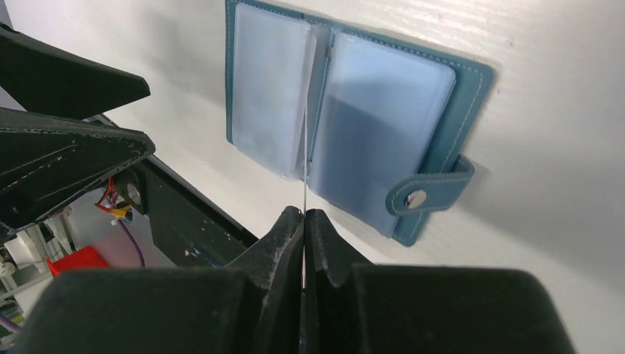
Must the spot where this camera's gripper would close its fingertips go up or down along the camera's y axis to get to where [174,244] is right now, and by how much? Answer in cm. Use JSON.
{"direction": "down", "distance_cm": 7.0}

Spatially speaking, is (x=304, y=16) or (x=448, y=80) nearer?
(x=448, y=80)

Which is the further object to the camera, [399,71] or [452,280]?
[399,71]

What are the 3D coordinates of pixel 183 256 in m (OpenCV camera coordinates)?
(-0.160, 0.102, 0.402)

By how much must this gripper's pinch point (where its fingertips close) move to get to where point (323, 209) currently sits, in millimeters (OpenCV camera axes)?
(12, 5, 73)

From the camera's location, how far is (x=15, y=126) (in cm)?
14.6

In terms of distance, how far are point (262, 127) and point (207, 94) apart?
0.072 meters

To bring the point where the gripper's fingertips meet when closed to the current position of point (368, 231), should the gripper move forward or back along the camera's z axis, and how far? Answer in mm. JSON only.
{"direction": "forward", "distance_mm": 56}

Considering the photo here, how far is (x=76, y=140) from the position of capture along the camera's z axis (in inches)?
6.42

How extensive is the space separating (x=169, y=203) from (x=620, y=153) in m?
0.380

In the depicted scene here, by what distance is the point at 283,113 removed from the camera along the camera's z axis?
0.196 m

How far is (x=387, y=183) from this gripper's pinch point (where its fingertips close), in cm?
5.0

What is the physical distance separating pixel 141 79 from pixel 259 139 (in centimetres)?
9.9

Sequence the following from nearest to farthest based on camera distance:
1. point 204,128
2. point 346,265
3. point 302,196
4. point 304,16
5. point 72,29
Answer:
point 346,265
point 304,16
point 302,196
point 204,128
point 72,29

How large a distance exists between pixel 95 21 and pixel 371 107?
12.59 inches

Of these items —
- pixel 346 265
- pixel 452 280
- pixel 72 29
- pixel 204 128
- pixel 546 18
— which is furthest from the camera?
pixel 72 29

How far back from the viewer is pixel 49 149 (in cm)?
15.9

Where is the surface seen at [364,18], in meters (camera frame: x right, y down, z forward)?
(0.027, -0.078, 0.156)

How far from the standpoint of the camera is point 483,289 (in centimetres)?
3.2

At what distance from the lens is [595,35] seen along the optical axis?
11.0cm

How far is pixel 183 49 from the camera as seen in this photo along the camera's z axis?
25.1 cm

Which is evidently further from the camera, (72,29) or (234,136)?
(72,29)

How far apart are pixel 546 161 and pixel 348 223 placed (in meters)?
0.116

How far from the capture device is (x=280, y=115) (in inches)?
7.80

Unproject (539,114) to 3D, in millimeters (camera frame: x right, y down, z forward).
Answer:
(94, -25, 128)

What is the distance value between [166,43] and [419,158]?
225 millimetres

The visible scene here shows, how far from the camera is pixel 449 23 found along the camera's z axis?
13.5cm
